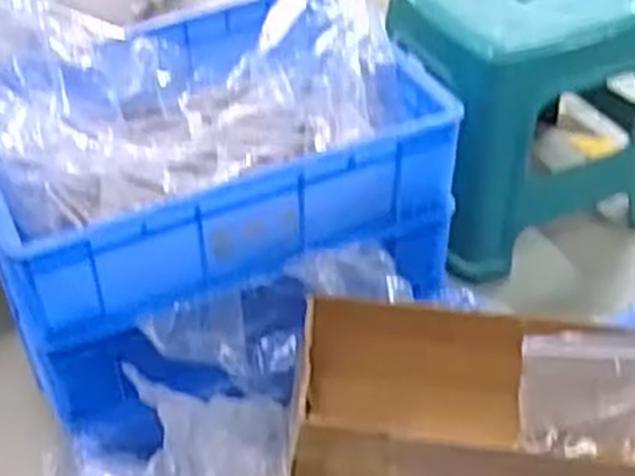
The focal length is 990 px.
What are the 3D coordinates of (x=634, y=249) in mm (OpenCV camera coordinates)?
(384, 14, 1238)

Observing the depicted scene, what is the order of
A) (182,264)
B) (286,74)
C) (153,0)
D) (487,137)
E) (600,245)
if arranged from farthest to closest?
(153,0) → (600,245) → (487,137) → (286,74) → (182,264)

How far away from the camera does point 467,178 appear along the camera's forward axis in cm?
109.5

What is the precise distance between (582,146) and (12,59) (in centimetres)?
79.5

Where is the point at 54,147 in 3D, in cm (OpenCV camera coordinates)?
(-20.6, -7.1, 76.1)

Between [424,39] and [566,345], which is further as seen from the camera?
[424,39]

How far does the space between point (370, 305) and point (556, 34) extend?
1.344 feet

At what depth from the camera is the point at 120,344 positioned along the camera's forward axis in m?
0.834

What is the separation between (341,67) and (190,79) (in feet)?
0.637

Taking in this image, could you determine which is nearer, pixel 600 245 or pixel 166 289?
pixel 166 289

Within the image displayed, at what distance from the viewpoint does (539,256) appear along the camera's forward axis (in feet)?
3.765

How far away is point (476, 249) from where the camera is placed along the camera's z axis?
1149mm

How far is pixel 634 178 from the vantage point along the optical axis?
120.5cm

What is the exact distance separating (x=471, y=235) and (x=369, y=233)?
274 mm

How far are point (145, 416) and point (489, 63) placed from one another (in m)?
0.498

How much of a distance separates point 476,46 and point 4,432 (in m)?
0.628

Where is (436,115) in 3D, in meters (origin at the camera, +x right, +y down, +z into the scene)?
(0.102, -0.106, 0.865)

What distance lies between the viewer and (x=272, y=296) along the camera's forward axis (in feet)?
2.844

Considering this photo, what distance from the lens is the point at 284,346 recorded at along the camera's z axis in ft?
2.866

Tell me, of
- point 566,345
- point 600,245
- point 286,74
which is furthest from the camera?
point 600,245

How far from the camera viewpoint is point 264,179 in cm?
82.0

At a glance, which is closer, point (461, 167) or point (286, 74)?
point (286, 74)

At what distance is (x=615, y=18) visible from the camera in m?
1.068
